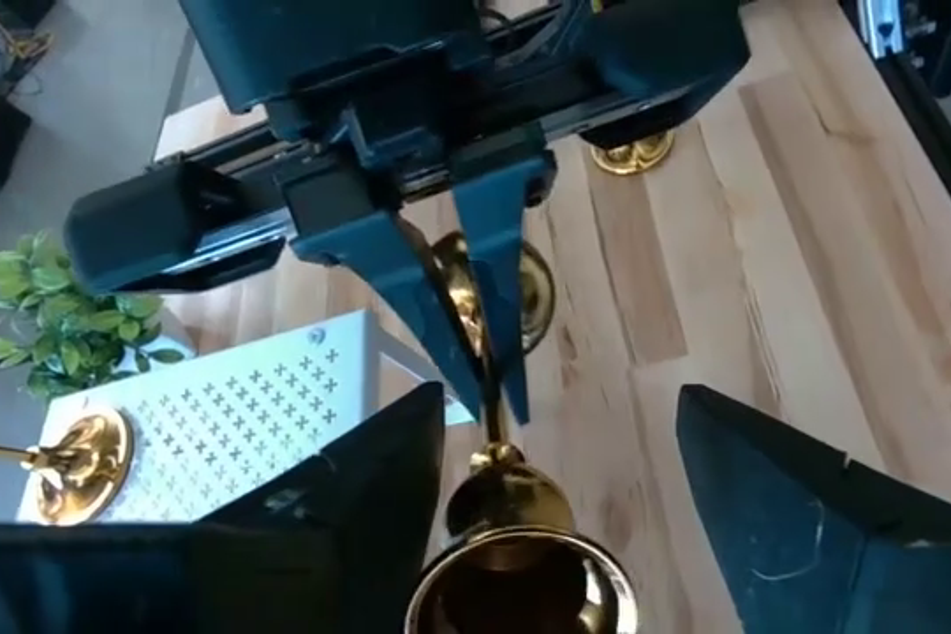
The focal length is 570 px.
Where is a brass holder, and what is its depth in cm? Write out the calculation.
Pixel: (643, 157)
Endpoints: (597, 164), (671, 148)
Size in the image = √((671 - 597)² + (164 - 148)²) = 76 px
Physical size ≈ 6.0 cm
Distance from the camera = focal length × physical size / size in the image = 570 × 6.0 / 76 = 45.0 cm
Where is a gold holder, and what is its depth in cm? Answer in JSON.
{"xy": [80, 467], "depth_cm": 30.6}
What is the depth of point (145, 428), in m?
0.316
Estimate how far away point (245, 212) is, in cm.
17.1
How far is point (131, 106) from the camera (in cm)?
266.1
